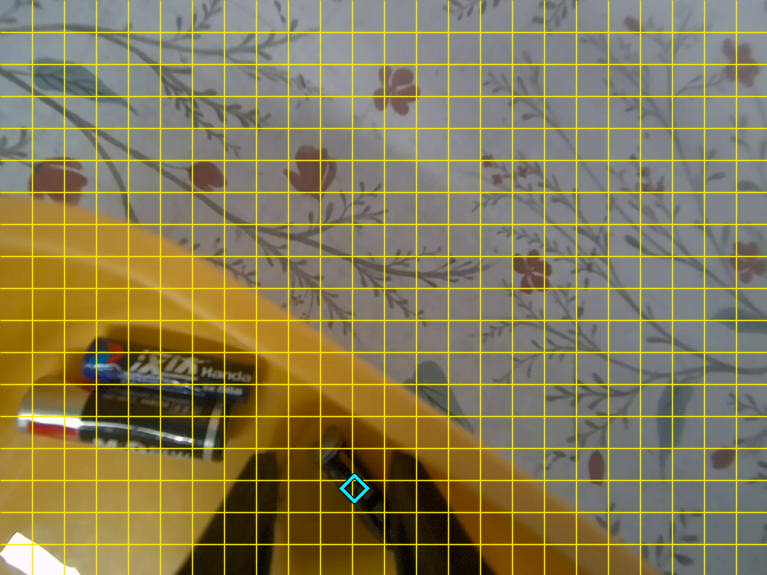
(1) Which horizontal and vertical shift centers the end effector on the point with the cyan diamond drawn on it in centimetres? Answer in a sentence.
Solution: To line the gripper up with the point with the cyan diamond drawn on it, it should move 0.6 centimeters right and 0.7 centimeters down.
